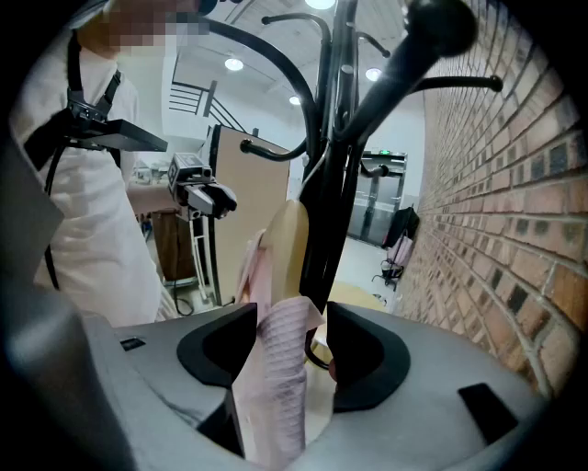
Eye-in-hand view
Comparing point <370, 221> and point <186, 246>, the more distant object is point <370, 221>.
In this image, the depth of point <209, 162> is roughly 1.0 metres.
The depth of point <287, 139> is 3.5 metres.
